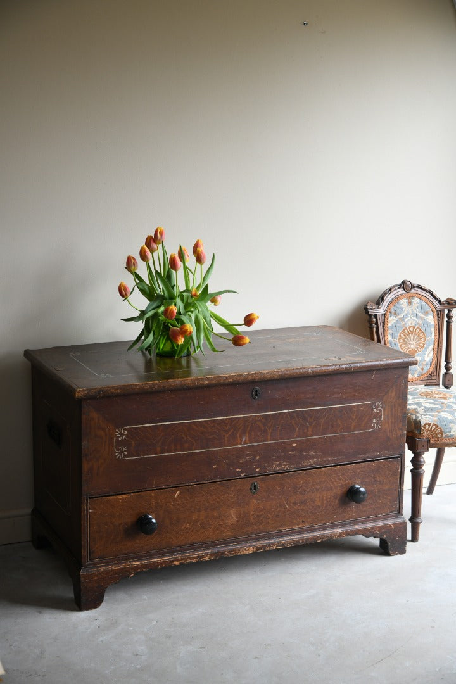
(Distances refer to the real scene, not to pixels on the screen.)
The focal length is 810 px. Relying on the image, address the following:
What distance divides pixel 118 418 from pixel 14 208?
2.96 ft

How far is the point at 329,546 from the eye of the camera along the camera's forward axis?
3004mm

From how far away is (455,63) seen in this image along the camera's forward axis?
3.39 m

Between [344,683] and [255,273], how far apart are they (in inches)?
62.5

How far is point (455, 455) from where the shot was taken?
368cm

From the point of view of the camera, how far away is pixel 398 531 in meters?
2.92

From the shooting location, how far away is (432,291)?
3.46m

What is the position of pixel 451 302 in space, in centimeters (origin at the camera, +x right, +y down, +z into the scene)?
(94, -17, 342)

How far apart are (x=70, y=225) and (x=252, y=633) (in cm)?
153

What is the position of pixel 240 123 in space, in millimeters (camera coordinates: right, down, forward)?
(50, -836, 3096)

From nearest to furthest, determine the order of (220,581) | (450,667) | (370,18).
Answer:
(450,667), (220,581), (370,18)

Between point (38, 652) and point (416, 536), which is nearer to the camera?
point (38, 652)

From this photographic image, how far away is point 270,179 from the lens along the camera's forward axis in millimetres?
3172

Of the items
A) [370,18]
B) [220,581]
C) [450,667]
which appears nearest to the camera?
[450,667]

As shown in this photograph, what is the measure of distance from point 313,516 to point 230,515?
310mm

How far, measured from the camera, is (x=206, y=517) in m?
2.65

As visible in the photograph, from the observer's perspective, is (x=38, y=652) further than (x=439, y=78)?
No

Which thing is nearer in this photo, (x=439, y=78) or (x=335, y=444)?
(x=335, y=444)

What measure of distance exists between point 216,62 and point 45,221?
0.87m

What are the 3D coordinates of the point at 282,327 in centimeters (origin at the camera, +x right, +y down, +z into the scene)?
(22, -6, 328)

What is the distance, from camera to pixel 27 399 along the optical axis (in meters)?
2.98

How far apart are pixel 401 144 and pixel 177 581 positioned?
76.9 inches

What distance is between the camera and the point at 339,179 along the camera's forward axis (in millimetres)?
3279
